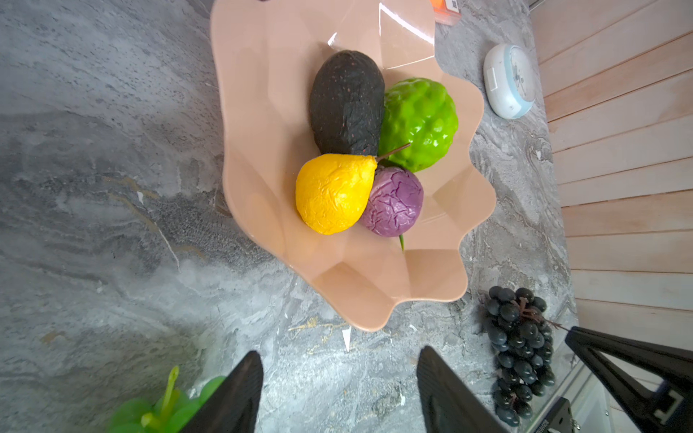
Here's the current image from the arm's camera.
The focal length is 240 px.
**Question:** What planar move lines the claw up with the clock at (509, 74), no forward motion (millimeters)?
**Answer:** right 253 and up 110

**Question:** Left/right offset of the bumpy lime-green ball at (419, 121) with respect to the end effector (millimeters)?
**Answer:** right 63

**Question:** What move in the plane at right angles to the fingers makes the tool tip face the glossy fruit bowl at (275, 39) head-on (millimeters)?
**Answer:** left 41 and up 117

**Question:** Given the gripper's current pointing direction, how far ahead of the fingertips is the bumpy lime-green ball at (419, 121) (millimeters)?
**Answer:** 134

**Question:** What lateral and vertical jog brings the TCP onto the line toward the black avocado at (347, 93) (millimeters)?
**Answer:** right 8 and up 87

**Question:** Looking down the gripper's axis, how far ahead of the tips is the black avocado at (347, 93) (millimeters)?
**Answer:** 127

